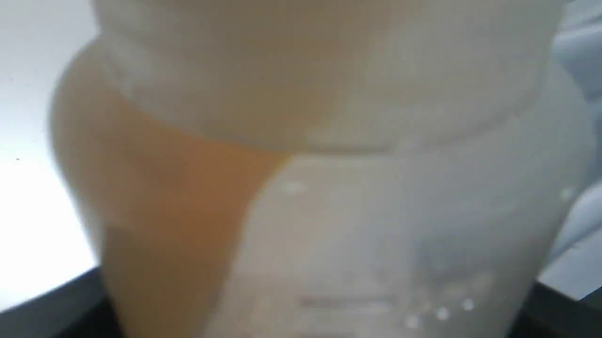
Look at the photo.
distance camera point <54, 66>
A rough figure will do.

28 cm

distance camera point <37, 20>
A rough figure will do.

25 cm

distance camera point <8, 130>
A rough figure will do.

28 cm

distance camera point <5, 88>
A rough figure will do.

26 cm

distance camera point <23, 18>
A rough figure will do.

24 cm

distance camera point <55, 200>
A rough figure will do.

36 cm

